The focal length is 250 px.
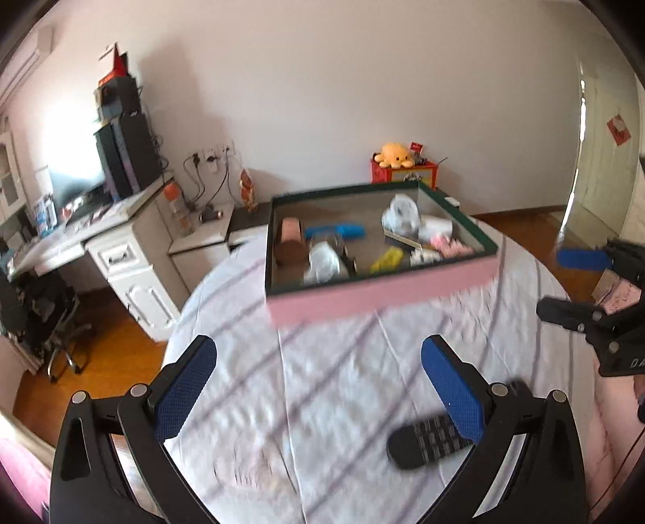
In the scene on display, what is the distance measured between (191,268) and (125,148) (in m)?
0.649

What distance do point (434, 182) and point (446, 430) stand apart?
134.0cm

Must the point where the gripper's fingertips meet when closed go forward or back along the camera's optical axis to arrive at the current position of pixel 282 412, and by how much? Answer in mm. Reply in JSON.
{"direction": "forward", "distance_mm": 56}

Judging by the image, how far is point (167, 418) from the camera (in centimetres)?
6.1

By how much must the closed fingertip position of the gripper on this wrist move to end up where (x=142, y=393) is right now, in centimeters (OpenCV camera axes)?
(-5.9, 0.9, -7.0)

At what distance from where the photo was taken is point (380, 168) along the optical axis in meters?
1.194

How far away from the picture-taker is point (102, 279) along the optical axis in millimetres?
1423

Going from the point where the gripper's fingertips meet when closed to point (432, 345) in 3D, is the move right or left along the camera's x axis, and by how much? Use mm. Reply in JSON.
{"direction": "right", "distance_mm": 51}

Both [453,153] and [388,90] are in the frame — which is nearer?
[388,90]

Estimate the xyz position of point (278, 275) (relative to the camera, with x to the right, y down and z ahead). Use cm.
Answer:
(-5.0, 1.4, 32.6)

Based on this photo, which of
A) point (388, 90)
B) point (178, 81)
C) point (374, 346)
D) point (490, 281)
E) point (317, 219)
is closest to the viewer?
point (374, 346)

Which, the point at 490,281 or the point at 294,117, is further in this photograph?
the point at 294,117

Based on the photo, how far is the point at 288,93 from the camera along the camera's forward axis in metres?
1.018

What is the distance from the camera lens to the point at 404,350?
22.5cm

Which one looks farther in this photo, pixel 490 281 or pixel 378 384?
pixel 490 281

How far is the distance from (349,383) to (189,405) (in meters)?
0.159

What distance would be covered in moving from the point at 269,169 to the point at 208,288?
107.1 cm

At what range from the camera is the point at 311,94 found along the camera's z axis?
103.9cm

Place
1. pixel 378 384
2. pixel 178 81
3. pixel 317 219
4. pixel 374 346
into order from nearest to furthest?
pixel 378 384 < pixel 374 346 < pixel 317 219 < pixel 178 81

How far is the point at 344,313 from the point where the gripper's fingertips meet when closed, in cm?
13.7

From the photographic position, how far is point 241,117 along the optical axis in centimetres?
104.8

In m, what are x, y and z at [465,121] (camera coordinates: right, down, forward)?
(0.973, -0.936, 1.205)

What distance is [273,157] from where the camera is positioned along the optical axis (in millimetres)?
1208

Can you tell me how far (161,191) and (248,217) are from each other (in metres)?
0.469

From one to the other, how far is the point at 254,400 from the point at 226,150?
1.250 meters

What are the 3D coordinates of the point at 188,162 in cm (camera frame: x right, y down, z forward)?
(-67.8, -54.7, 111.2)

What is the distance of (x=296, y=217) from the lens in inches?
17.20
